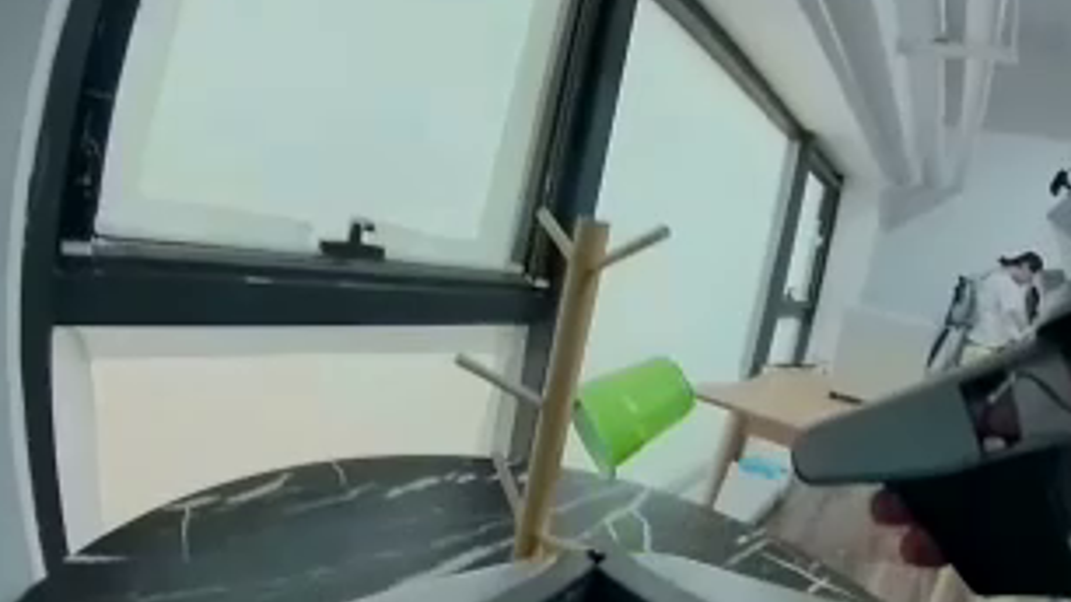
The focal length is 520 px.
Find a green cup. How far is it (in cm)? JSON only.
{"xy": [635, 407], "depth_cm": 34.5}
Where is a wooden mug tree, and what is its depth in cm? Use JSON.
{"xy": [558, 393], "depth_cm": 32.9}
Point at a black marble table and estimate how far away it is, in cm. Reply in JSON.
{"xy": [229, 544], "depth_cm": 39.6}
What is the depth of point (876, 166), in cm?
288.7
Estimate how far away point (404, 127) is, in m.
0.87
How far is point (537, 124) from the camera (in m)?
1.11
